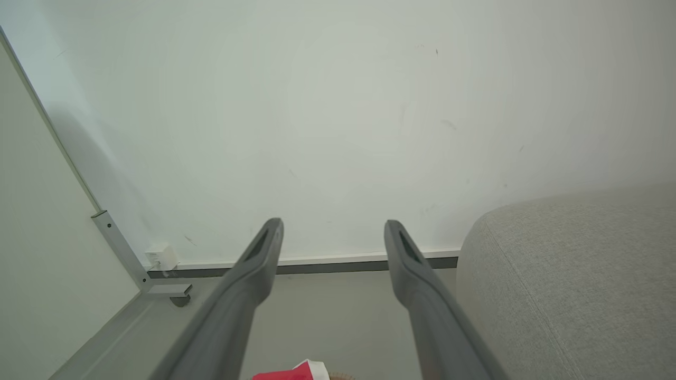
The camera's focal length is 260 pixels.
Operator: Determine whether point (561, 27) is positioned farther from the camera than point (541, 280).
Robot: yes
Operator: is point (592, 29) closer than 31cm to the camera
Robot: no
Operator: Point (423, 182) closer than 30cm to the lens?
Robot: no
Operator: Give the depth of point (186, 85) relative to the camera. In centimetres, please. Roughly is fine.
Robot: 67cm
